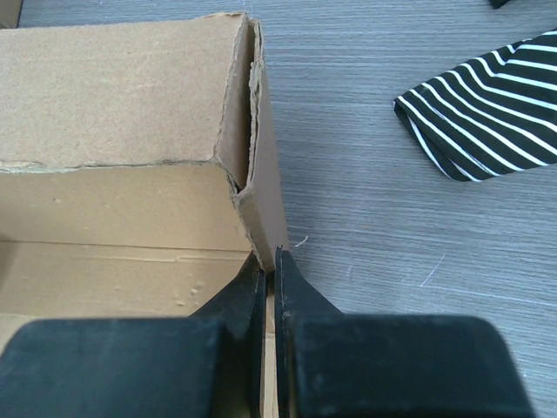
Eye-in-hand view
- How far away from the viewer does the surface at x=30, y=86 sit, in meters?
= 0.101
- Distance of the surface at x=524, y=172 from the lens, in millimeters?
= 229
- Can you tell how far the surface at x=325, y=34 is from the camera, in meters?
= 0.269
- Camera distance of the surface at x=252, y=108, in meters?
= 0.098
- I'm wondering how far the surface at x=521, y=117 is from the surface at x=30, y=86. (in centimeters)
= 24.9
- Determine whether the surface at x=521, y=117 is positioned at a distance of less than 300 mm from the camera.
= Yes.
